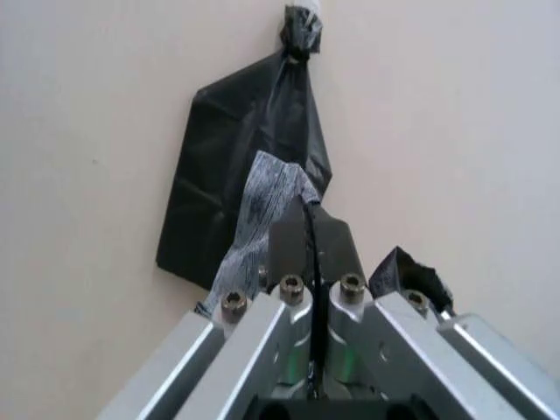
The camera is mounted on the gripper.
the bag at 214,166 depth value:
49.1 cm
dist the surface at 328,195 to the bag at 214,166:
25.3 cm
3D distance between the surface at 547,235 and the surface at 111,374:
122.1 cm
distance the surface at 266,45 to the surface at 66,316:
50.3 cm
